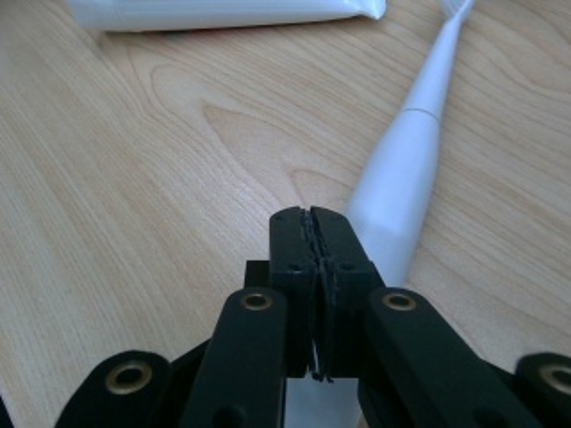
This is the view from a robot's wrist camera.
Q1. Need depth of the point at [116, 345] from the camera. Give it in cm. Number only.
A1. 13.1

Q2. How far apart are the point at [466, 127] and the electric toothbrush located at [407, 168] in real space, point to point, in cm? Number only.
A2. 3.7

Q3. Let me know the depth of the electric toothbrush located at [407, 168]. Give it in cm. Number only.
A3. 13.5

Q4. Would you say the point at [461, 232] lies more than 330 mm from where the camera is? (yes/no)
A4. No.

